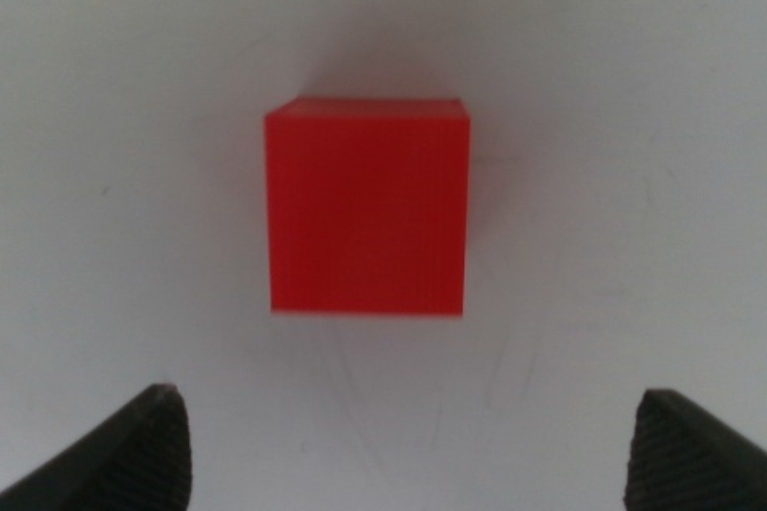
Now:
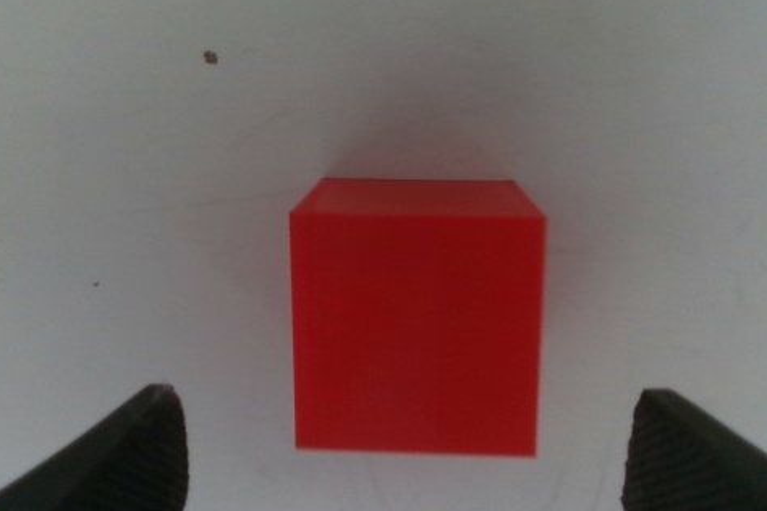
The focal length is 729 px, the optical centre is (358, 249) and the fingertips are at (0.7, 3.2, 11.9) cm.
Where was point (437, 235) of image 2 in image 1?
[381, 134]
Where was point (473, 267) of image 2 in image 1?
[409, 160]
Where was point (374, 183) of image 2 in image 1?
[341, 100]
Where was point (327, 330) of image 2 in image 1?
[294, 214]
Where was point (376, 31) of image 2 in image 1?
out of view
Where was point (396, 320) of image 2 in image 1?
[349, 206]
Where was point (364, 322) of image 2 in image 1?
[324, 208]
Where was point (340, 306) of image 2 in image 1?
[304, 194]
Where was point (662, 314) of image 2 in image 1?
[583, 214]
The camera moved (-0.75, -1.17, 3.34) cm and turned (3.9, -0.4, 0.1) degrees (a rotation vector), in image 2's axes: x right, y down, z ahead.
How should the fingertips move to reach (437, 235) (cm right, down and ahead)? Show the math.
Match in image 1: (381, 134)
Lens distortion: small
With the camera's turn undone = (381, 134) rotated by (-3.9, 0.4, -0.1) degrees = (386, 184)
Shift in x = 386 - 437 = -51 px
Pixels from centre = 386 - 358 = 28 px
Depth = (focal length × move right - pixels from centre × move ahead) / shift = (729 × (-0.75) - 28 × 3.34) / (-51) = (-546.75 - 93.52) / (-51) = -640.27 / (-51) = 12.6 cm
Right of the camera = (x - centre x) × depth / focal length = (437 - 358) × 12.6 / 729 = 1.4 cm
Down from the camera = (y - centre y) × depth / focal length = (235 - 249) × 12.6 / 729 = -0.2 cm
Offset = (right, down, depth) - fingertips = (1.4, -0.2, 12.6) - (0.7, 3.2, 11.9) = (0.7, -3.4, 0.7) cm
Between the fingers? no
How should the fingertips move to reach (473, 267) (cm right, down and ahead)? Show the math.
Match in image 1: (409, 160)
Lens distortion: small
With the camera's turn undone = (409, 160) rotated by (-3.9, 0.4, -0.1) degrees = (414, 210)
Shift in x = 414 - 473 = -59 px
Pixels from centre = 414 - 358 = 56 px
Depth = (focal length × move right - pixels from centre × move ahead) / shift = (729 × (-0.75) - 56 × 3.34) / (-59) = (-546.75 - 187.04) / (-59) = -733.79 / (-59) = 12.4 cm
Right of the camera = (x - centre x) × depth / focal length = (473 - 358) × 12.4 / 729 = 2.0 cm
Down from the camera = (y - centre y) × depth / focal length = (267 - 249) × 12.4 / 729 = 0.3 cm
Offset = (right, down, depth) - fingertips = (2.0, 0.3, 12.4) - (0.7, 3.2, 11.9) = (1.3, -2.9, 0.5) cm
Between the fingers? no
